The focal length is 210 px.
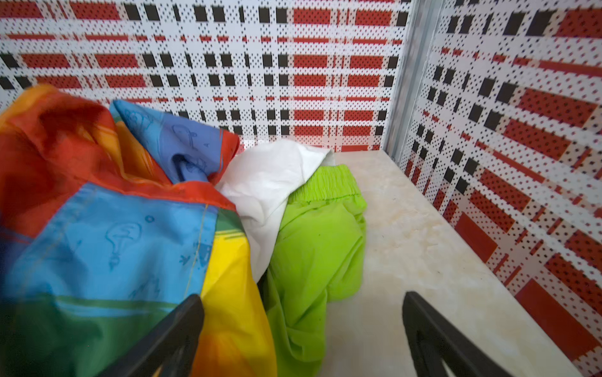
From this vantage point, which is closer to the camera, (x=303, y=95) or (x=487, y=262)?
(x=487, y=262)

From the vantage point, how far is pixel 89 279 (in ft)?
0.315

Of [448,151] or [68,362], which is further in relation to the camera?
[448,151]

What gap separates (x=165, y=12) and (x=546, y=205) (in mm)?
600

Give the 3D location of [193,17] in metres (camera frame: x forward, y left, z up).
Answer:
(0.371, 0.187, 0.279)

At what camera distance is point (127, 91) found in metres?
0.428

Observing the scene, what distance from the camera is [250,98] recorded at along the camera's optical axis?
46.0cm

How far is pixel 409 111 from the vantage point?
45.2 cm

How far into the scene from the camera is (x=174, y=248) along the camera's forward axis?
11.2 centimetres

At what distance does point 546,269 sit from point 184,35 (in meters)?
0.613

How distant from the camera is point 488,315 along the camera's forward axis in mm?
212

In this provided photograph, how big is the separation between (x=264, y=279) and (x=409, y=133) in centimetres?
43.5

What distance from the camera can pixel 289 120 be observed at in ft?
1.607

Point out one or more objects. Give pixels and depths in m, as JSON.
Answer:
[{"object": "gathered waistband", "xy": [326, 183], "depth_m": 0.278}, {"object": "white cloth", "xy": [270, 183], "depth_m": 0.250}]

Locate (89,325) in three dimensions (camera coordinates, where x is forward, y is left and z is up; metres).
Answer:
(0.089, 0.087, -0.052)

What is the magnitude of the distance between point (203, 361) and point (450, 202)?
16.15 inches

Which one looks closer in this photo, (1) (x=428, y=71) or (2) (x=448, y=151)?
(2) (x=448, y=151)

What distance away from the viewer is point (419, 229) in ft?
0.980
